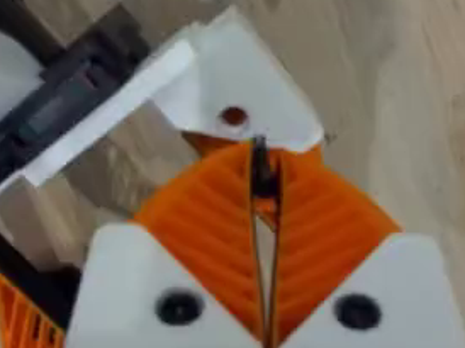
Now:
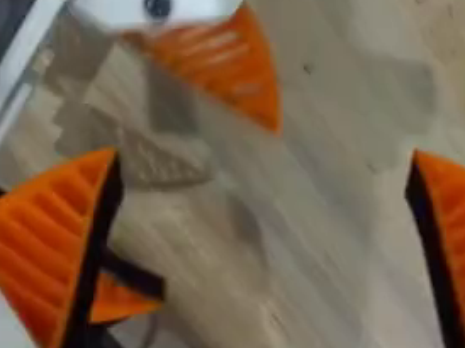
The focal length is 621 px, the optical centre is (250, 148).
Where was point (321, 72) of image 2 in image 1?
[341, 144]
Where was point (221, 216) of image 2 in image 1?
hidden
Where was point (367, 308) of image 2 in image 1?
out of view
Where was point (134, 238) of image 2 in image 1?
hidden
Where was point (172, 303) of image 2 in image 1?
hidden
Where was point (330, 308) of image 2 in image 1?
out of view
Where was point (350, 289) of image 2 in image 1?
out of view
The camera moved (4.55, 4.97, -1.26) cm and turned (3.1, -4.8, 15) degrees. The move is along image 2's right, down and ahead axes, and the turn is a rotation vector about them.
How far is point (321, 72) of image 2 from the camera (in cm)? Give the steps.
Match in image 1: (341, 144)
Lens distortion: small
With the camera's turn undone = (341, 144) rotated by (-3.1, 4.8, -15) degrees = (395, 147)
Parallax in y = 147 − 72 = 75 px
Pixels from centre = 147 − 148 = -1 px
Depth = (focal length × move down − pixels from centre × move ahead) ÷ parallax = (621 × 4.97 − (-1) × (-1.26)) ÷ 75 = (3086.37 − 1.26) ÷ 75 = 3085.11 ÷ 75 = 41.1 cm
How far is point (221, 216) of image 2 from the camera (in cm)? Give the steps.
Match in image 1: hidden, so can't triangulate
Depth by eye ≈ 44.7 cm
